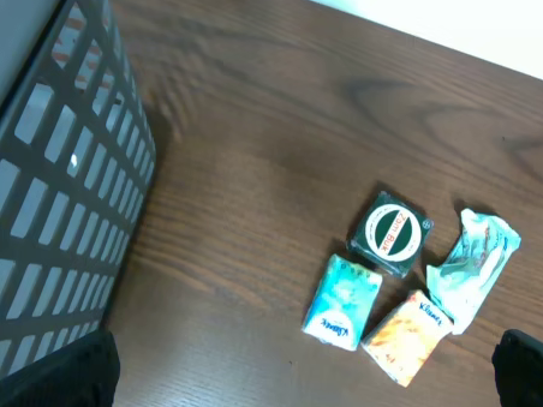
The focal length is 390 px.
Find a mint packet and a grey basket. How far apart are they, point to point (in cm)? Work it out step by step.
Mint packet: at (350, 285), depth ~ 35.8 cm
Grey basket: at (37, 148), depth ~ 16.2 cm
Offset across the image ~ 18.0 cm
Depth offset = 35.8 - 16.2 = 19.6 cm
Straight-line distance = sqrt(offset across the image**2 + depth offset**2) = sqrt(18.0**2 + 19.6**2) = 26.6 cm
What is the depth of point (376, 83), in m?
0.444
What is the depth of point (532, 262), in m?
0.415
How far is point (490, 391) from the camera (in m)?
0.380
